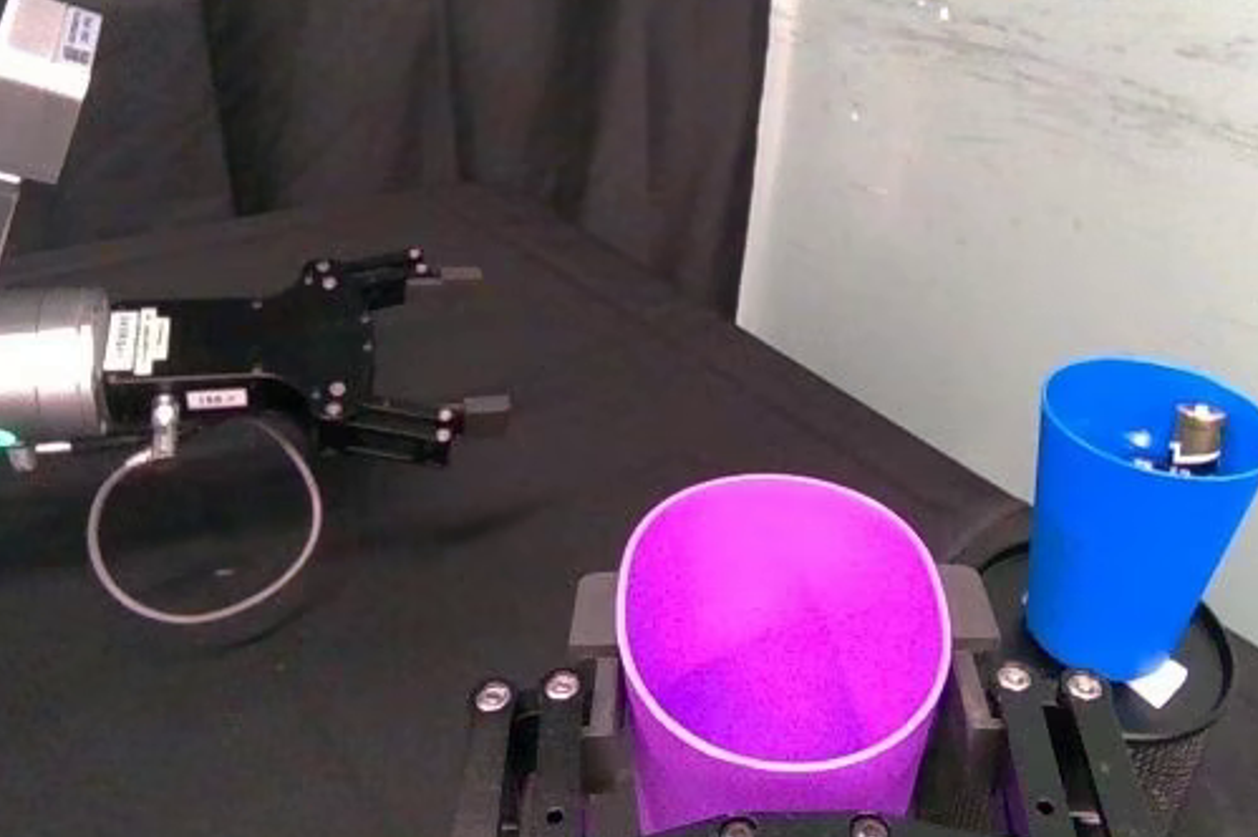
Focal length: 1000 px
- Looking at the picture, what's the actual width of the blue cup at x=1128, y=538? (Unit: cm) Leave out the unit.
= 5.4
